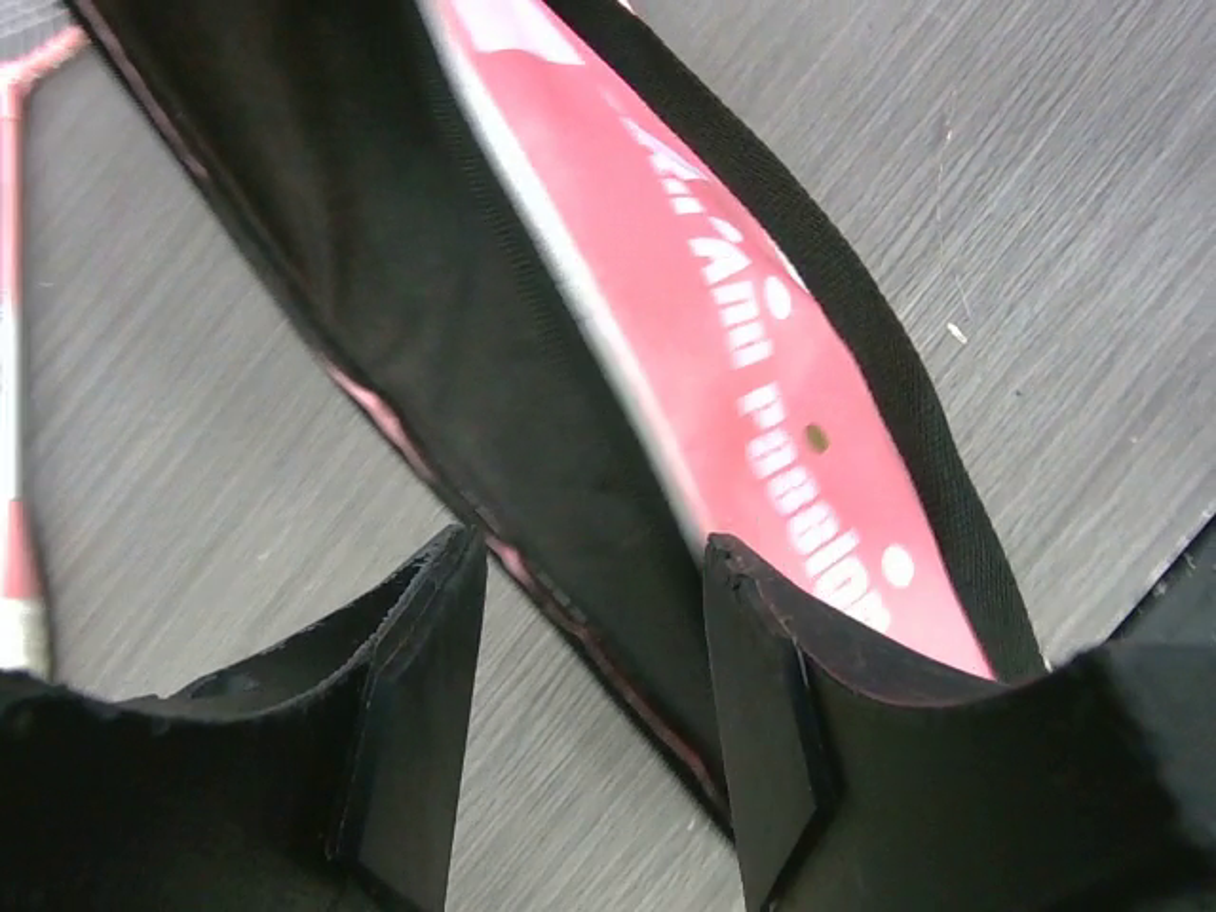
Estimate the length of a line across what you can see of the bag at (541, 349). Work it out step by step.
Actual size ~ 18.2 cm
Opposite edges: (410, 463), (770, 153)
Apparent size = sqrt((770 - 410)**2 + (463 - 153)**2) = 475 px
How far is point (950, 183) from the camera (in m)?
0.27
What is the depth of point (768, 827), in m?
0.09
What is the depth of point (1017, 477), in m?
0.25
